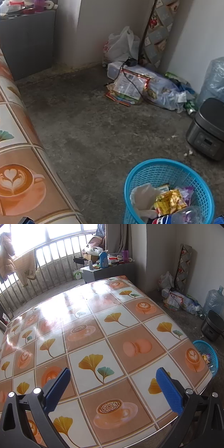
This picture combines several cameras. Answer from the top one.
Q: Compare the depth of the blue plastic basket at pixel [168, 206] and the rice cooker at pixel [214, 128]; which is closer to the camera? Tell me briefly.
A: The nearer one is the blue plastic basket.
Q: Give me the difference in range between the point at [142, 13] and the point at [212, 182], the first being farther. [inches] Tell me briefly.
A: By about 27.1 inches.
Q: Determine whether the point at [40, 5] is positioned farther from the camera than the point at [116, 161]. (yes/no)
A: yes
